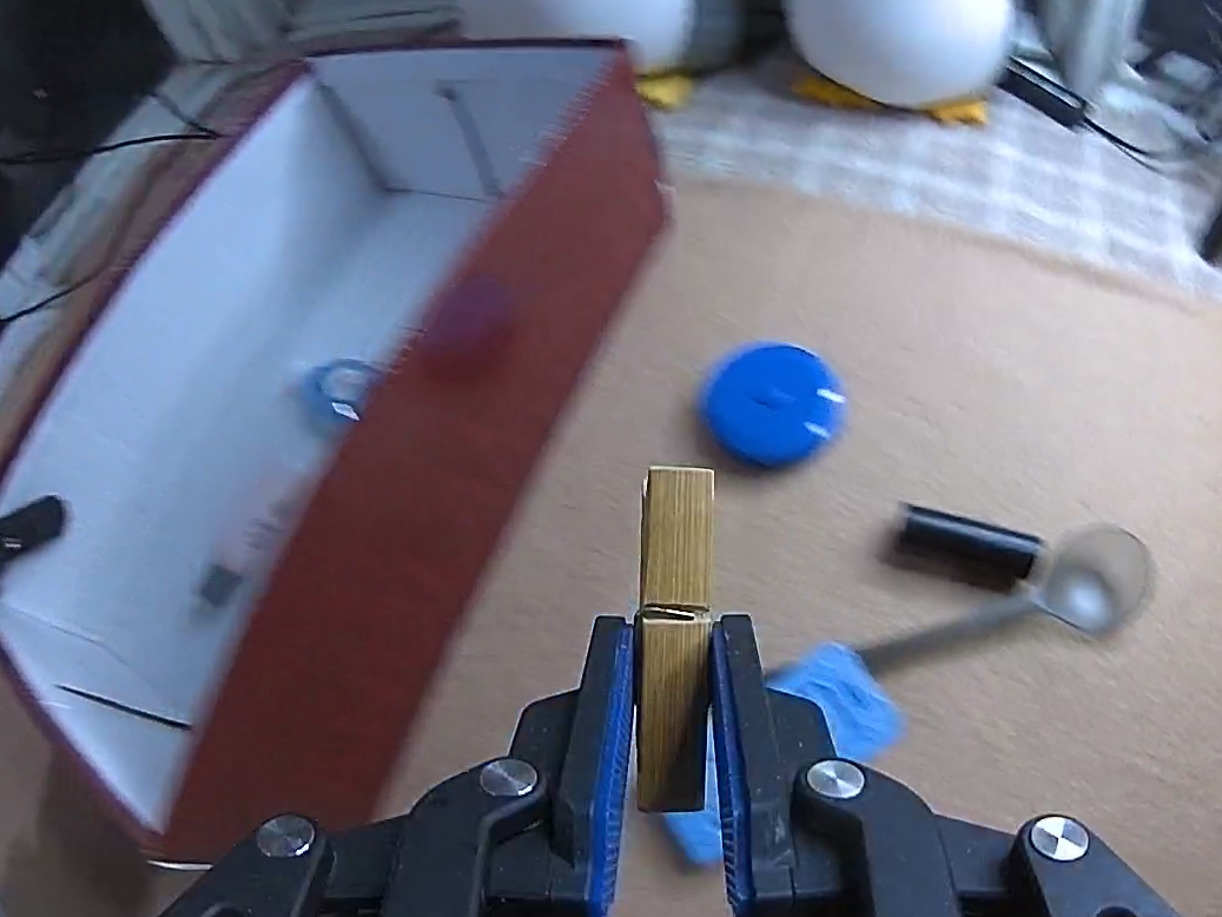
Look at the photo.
Operator: Tap the metal spoon near [1095, 586] on its left side, camera view. Does the metal spoon near [1095, 586] end up farther or closer, relative to the blue round lid near [774, 400]?
Robot: Farther
Operator: Which piece, left or right, would the blue round lid near [774, 400] land in if the picture were sliced top to bottom at a point between the metal spoon near [1095, 586] and the blue round lid near [774, 400]?
Robot: Left
